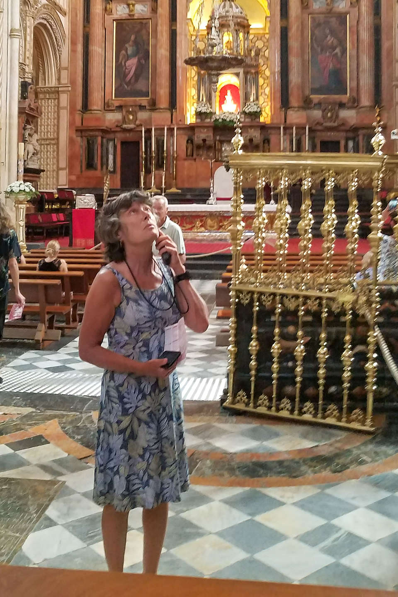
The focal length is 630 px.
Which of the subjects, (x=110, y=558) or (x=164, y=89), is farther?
(x=164, y=89)

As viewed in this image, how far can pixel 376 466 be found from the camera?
11.9 feet

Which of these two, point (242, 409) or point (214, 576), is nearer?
point (214, 576)

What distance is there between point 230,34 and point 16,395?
1538 centimetres

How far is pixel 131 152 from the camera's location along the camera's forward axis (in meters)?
19.3

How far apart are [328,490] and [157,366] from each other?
1.72 metres

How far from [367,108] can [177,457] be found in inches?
695

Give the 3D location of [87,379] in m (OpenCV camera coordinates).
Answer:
(-0.97, 0.71, 5.52)

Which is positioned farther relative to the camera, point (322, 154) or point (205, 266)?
point (205, 266)

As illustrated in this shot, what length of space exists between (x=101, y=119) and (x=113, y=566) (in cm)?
1820

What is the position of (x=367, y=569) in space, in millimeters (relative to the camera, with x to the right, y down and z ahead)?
(680, 1090, 2541)

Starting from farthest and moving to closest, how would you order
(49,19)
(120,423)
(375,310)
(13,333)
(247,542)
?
1. (49,19)
2. (13,333)
3. (375,310)
4. (247,542)
5. (120,423)

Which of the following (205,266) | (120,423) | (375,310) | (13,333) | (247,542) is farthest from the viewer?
(205,266)

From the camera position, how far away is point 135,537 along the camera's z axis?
280 centimetres

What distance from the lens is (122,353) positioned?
2.12 meters

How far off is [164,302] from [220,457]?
1880 mm

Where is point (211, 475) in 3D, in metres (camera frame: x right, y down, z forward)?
(0.07, 0.98, 3.50)

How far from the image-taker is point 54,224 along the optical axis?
52.2 ft

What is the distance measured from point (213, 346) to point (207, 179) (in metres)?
12.1

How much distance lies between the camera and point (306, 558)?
261cm

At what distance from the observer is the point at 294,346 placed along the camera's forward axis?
4.59 metres

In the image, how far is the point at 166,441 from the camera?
84.1 inches

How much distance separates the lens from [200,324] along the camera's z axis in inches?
88.7
